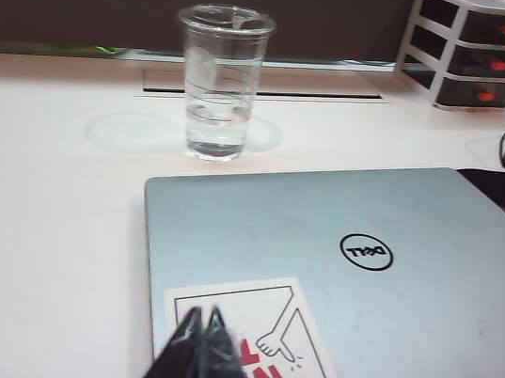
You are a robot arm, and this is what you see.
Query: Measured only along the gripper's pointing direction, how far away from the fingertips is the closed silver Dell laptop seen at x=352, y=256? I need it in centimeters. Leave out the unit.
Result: 17.8
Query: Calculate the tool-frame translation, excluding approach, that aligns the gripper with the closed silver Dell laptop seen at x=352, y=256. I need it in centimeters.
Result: right: 8.6, then down: 14.2
